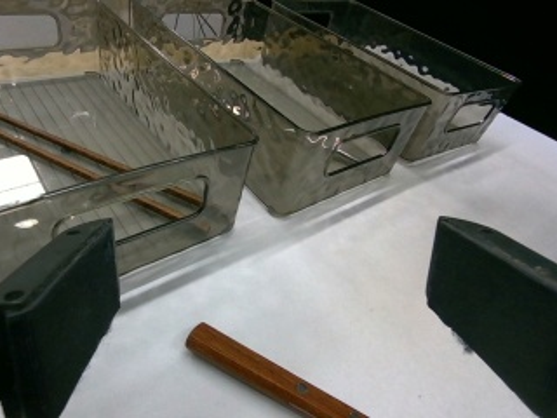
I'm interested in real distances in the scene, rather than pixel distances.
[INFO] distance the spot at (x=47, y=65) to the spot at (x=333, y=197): 30.1 cm.
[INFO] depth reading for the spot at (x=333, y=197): 32.5 cm.
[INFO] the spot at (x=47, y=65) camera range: 34.7 cm.
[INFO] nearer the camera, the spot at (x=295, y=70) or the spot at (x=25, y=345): The spot at (x=25, y=345).
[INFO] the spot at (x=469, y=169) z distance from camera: 41.8 cm.
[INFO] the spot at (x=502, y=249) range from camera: 7.1 cm.
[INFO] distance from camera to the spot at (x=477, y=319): 7.4 cm.
